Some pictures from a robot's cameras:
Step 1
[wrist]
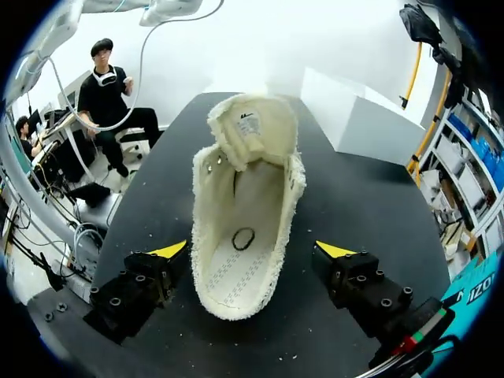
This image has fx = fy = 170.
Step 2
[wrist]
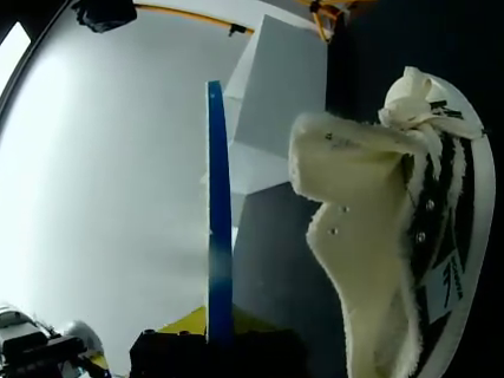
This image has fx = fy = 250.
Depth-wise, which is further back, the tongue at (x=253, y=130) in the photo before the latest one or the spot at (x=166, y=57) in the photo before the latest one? spot at (x=166, y=57) in the photo before the latest one
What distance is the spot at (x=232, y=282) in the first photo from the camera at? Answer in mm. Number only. 149
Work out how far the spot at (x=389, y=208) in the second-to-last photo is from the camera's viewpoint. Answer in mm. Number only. 239
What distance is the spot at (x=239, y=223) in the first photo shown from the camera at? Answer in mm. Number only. 198
